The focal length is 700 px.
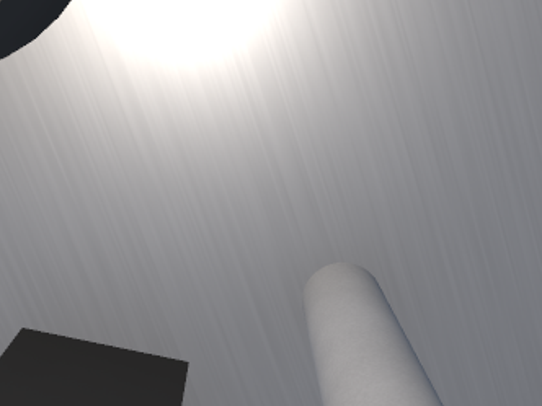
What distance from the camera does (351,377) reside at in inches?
5.24

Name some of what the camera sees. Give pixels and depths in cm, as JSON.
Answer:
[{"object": "cylinder", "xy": [379, 383], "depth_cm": 12.7}]

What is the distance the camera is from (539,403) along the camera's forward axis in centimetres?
20.6

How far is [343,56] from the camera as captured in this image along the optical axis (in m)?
0.180

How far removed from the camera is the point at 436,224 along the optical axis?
192 millimetres

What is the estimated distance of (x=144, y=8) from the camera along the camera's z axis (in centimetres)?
17.6

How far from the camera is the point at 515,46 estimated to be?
182 millimetres
